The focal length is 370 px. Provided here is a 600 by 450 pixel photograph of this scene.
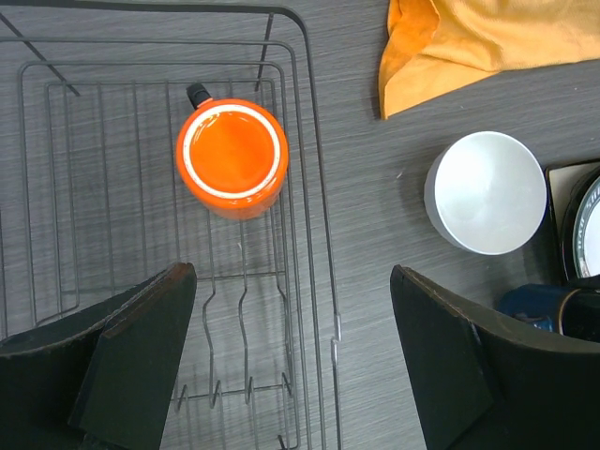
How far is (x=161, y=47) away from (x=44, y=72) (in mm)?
113

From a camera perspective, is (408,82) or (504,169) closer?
(504,169)

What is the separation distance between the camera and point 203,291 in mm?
367

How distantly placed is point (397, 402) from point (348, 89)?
13.43 inches

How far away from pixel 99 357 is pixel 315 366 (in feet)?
1.085

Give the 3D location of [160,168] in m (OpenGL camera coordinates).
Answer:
(-0.139, 0.058, -0.365)

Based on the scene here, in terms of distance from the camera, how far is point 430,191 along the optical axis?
1.141 feet

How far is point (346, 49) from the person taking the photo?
1.309ft

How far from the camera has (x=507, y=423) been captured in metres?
0.070

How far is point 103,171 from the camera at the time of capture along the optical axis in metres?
0.356

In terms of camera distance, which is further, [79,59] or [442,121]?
[442,121]

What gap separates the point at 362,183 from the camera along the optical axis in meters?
0.396

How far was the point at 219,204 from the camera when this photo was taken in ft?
0.874

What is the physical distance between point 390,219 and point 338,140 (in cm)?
10.2

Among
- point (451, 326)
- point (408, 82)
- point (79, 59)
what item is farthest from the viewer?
point (408, 82)

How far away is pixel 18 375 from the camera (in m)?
0.054

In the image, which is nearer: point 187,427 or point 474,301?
point 187,427

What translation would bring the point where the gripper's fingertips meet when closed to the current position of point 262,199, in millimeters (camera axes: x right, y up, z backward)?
(-25, 39, -123)

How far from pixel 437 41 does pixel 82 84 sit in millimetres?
366

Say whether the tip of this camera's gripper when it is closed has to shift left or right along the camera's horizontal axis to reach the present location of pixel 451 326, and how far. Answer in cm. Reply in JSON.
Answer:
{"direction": "right", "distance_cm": 4.1}

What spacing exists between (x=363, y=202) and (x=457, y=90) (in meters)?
0.173

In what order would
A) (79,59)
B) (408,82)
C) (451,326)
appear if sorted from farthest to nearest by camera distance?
(408,82) > (79,59) > (451,326)

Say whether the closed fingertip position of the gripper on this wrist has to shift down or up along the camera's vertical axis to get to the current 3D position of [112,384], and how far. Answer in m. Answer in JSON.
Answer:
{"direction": "down", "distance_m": 0.018}

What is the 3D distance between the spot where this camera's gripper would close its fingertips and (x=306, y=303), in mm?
240

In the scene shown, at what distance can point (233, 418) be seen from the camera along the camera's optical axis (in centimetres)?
36.5

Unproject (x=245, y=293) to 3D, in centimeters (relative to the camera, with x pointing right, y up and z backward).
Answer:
(-5.6, -6.7, -37.0)

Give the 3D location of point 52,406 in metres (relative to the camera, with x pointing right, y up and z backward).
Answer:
(-0.043, -0.031, -0.062)
